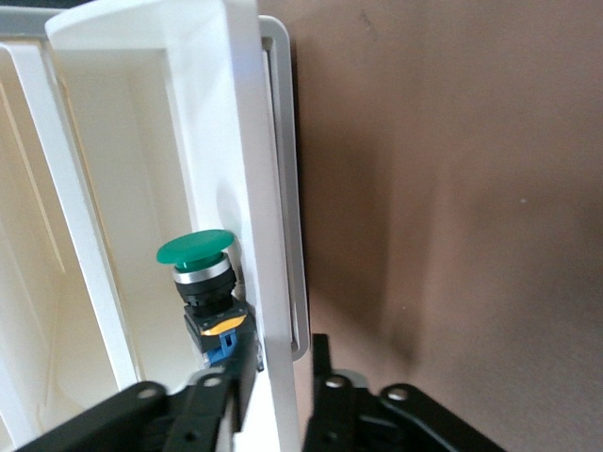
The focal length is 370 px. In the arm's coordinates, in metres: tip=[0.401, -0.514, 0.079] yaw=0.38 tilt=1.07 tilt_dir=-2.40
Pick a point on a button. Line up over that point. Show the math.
Button: pixel (203, 283)
Spot straight below the gripper: (281, 368)
Offset right in the image ≈ -0.041 m
Offset up in the image ≈ 0.029 m
Image right, in the arm's axes = (cos(yaw), sin(yaw)) = (cos(0.38), sin(0.38)) = (0.929, 0.371)
Image up, in the arm's axes = (-sin(yaw), cos(yaw)) = (-0.371, 0.929)
Move = offset right · image right + offset up · image up = -0.041 · (0.929, 0.371) + 0.029 · (-0.371, 0.929) = (-0.049, 0.012) m
Goal = tip + move = (0.401, -0.514) + (-0.049, 0.012) = (0.352, -0.502) m
Length of the move = √((-0.049)² + 0.012²) = 0.050 m
Lined up to begin with (within 0.02 m)? 0.050 ≥ 0.02, so no
